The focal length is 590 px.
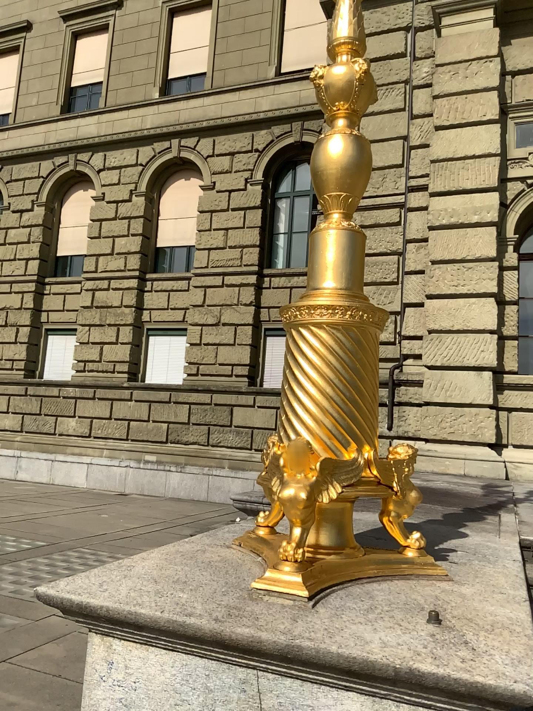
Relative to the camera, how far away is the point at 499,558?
250 centimetres

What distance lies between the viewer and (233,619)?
1655 mm

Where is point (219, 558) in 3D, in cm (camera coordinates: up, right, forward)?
(-79, -17, 222)

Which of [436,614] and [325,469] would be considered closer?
[436,614]

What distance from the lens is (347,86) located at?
240cm

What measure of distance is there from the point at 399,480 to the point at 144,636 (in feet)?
3.53

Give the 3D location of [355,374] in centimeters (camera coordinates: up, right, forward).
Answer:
(-10, 33, 218)

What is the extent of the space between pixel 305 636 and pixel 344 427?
769 millimetres

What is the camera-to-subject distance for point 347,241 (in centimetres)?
221

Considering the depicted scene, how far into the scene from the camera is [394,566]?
212 centimetres

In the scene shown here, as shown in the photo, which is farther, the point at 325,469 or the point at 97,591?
the point at 325,469

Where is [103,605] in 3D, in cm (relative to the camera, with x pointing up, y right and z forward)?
(-76, -48, 175)

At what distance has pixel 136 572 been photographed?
202 cm

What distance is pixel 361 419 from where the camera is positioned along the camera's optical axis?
217 centimetres

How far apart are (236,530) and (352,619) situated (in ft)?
3.64

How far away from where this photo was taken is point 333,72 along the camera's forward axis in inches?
95.4

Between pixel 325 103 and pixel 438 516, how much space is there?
7.33ft

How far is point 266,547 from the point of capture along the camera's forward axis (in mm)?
2291

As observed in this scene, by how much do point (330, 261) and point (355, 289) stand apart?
14 cm

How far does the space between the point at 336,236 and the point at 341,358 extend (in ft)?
1.50
